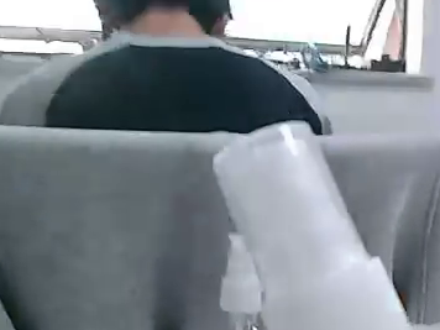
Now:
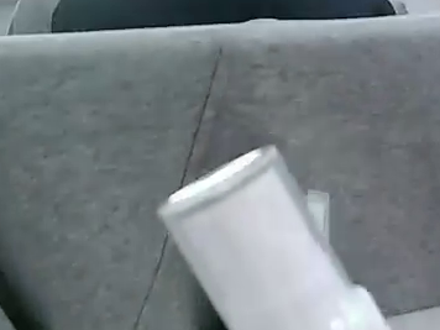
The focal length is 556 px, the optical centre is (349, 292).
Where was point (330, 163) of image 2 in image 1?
hidden
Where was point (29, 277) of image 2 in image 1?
[37, 292]
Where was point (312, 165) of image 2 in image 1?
hidden
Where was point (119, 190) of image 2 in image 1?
[112, 234]
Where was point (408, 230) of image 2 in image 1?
hidden
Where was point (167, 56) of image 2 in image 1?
[156, 151]
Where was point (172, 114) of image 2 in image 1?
[155, 187]
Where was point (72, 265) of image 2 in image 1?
[70, 285]
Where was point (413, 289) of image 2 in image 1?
hidden
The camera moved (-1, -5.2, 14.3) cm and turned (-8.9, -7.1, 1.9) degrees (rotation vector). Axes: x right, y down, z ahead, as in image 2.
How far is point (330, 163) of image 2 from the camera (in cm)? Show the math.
Match in image 1: hidden, so can't triangulate
Depth by eye ≈ 31.0 cm
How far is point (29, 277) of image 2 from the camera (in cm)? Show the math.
Match in image 1: (37, 292)
Lens distortion: small
Corrected for the turn = (37, 292) rotated by (8.9, 7.1, -1.9) degrees = (118, 216)
Parallax in x = 118 − 29 = 89 px
Pixels from centre = 118 − 349 = -231 px
Depth = (focal length × move right − pixels from centre × move ahead) / parallax = (556 × (-1) − (-231) × 14.3) / 89 = (-556 − (-3303.3)) / 89 = 2747.3 / 89 = 30.9 cm
